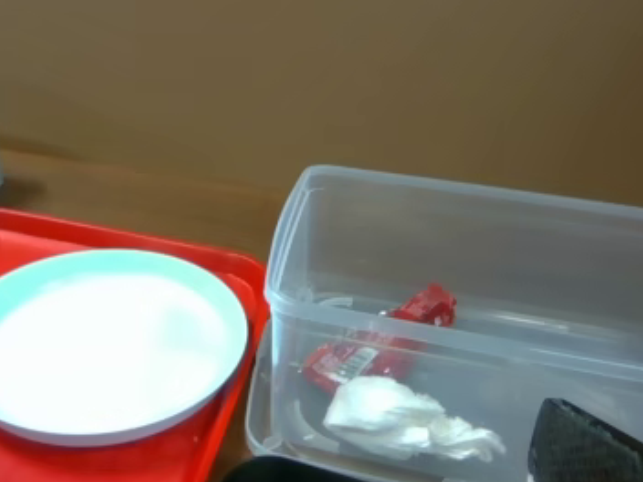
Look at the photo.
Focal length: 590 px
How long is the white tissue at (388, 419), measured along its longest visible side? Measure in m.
0.070 meters

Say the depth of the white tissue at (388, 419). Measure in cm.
29.5 centimeters

